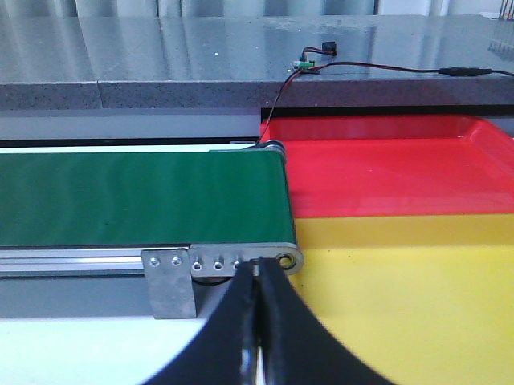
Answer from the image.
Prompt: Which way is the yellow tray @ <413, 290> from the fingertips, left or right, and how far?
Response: right by 12.8 centimeters

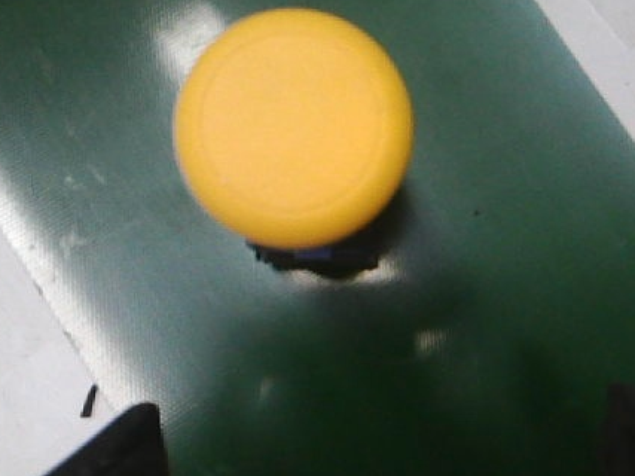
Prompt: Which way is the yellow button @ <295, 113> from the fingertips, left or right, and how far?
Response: left by 1.5 centimeters

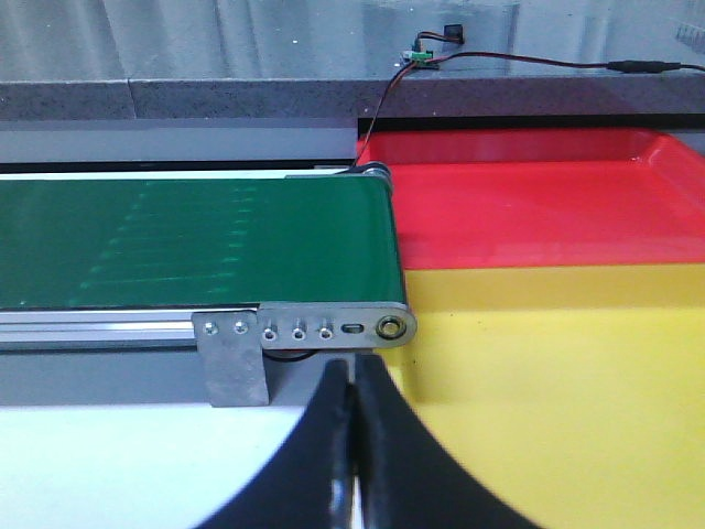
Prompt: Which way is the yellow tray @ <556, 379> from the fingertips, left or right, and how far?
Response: right by 11.9 centimeters

